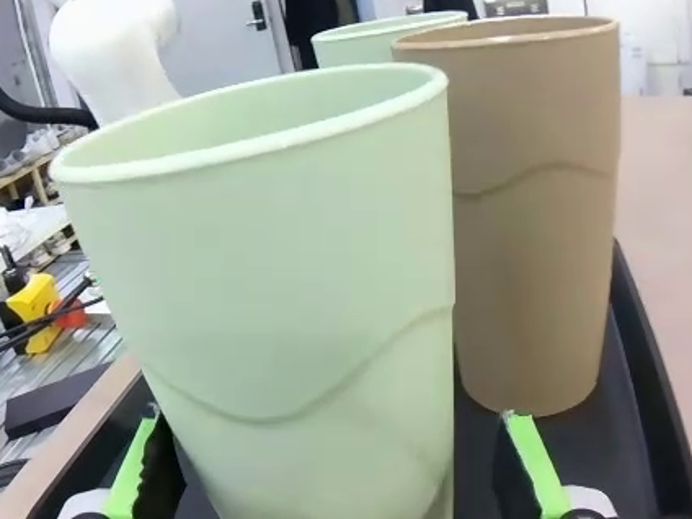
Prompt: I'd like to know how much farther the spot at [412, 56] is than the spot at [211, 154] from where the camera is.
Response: 10.8 centimetres.

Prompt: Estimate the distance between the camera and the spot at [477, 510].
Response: 20.1 centimetres.

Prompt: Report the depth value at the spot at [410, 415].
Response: 11.7 centimetres.

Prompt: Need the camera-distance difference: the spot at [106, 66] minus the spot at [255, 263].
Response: 48.5 centimetres.

